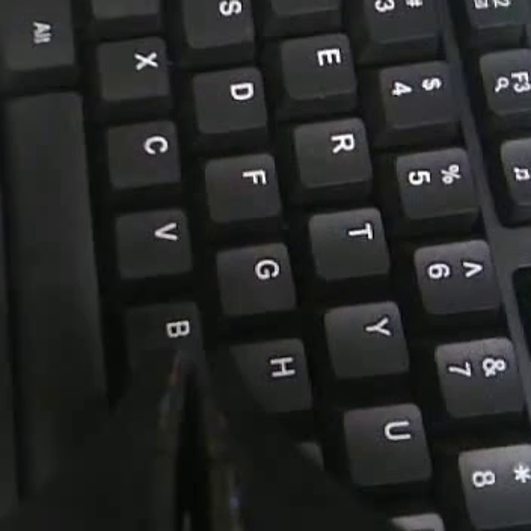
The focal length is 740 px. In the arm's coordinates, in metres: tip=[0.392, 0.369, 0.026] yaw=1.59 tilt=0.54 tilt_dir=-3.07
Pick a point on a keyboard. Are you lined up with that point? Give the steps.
Keyboard: pixel (299, 138)
Going straight down, the gripper lands at: (189, 433)
Offset right in the image ~ 0.021 m
Offset up in the image ~ 0.059 m
Image right, in the arm's axes = (cos(yaw), sin(yaw)) = (cos(1.59), sin(1.59)) = (-0.019, 1.000)
Image up, in the arm's axes = (-sin(yaw), cos(yaw)) = (-1.000, -0.019)
Move = offset right * image right + offset up * image up = 0.021 * (-0.019, 1.000) + 0.059 * (-1.000, -0.019) = (-0.059, 0.020) m
Goal = tip + move = (0.392, 0.369) + (-0.059, 0.020) = (0.333, 0.389) m
Distance to move = sqrt((-0.059)**2 + 0.020**2) = 0.062 m
Lined up (within 0.02 m)? 0.062 >= 0.02, so no
